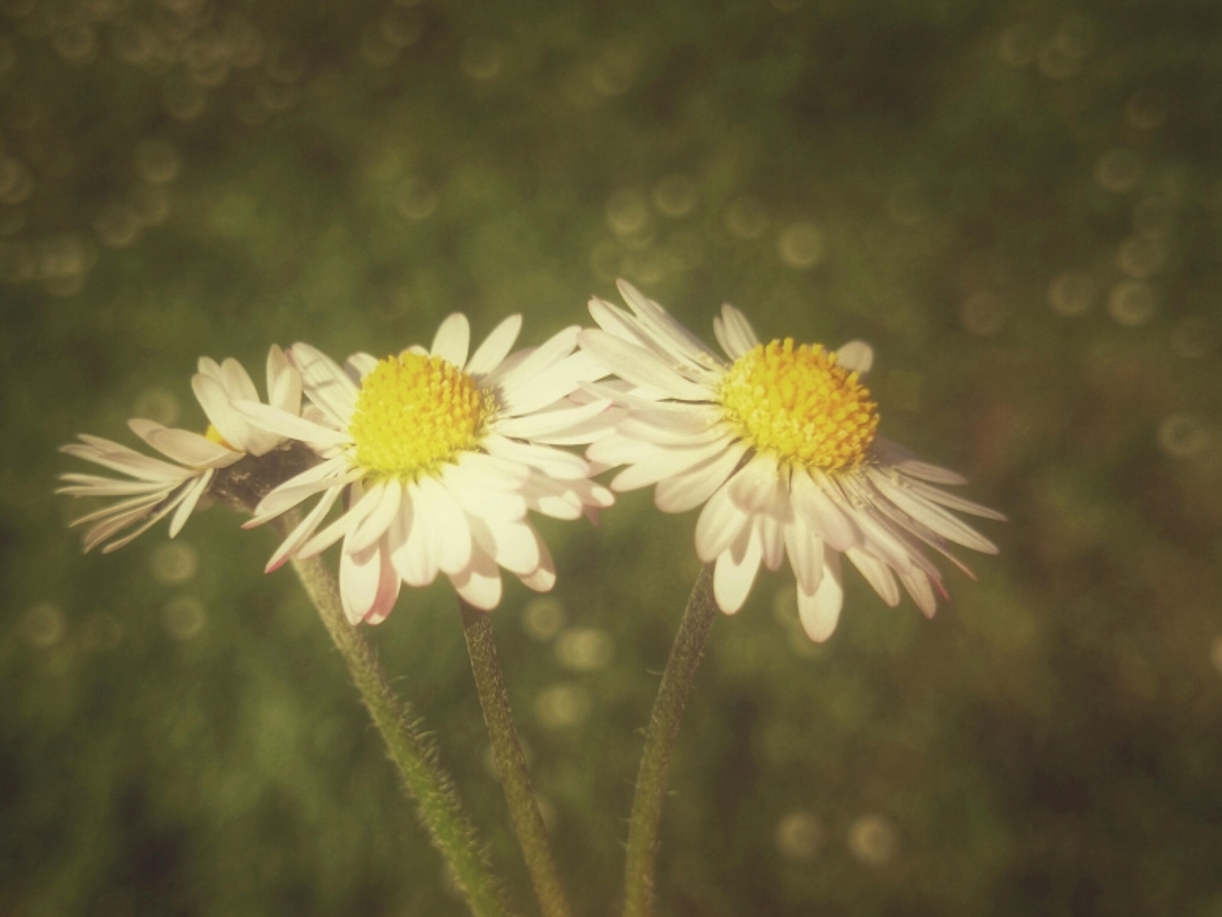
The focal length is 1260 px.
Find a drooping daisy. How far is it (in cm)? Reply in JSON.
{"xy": [772, 460], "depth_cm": 6.4}
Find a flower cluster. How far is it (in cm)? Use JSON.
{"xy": [514, 459], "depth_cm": 6.1}
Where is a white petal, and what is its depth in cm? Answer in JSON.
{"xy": [643, 367], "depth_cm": 6.4}
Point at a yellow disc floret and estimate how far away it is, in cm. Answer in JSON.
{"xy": [800, 405], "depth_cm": 6.4}
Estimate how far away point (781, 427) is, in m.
0.064
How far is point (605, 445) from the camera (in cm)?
6.0
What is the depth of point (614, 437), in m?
0.061
